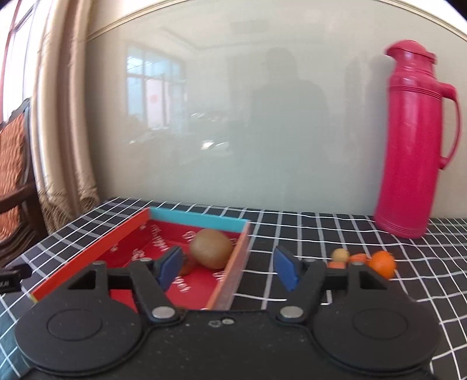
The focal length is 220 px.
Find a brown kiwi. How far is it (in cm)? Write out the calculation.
Position in the image: (212, 248)
Edge pixels: (202, 265), (219, 230)
Size in pixels = √((219 − 202)² + (265 − 230)²) = 39 px
Actual size ≈ 5.2 cm
Depth = focal length × actual size ÷ size in pixels = 220 × 5.2 ÷ 39 = 29.3 cm
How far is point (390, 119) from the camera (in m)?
0.314
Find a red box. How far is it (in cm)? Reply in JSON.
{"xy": [198, 218], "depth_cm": 32.2}
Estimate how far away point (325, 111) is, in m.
0.406
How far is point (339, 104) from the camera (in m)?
0.391
